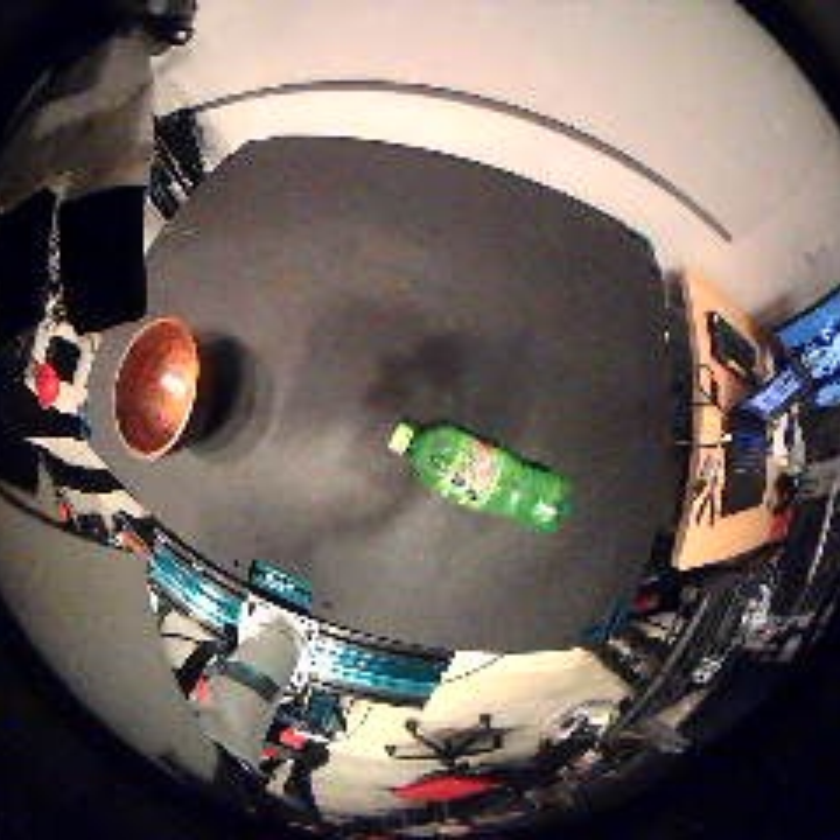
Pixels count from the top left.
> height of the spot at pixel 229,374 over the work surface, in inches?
0.0 in.
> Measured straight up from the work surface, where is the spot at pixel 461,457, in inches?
7.3 in.
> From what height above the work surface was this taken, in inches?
13.5 in.
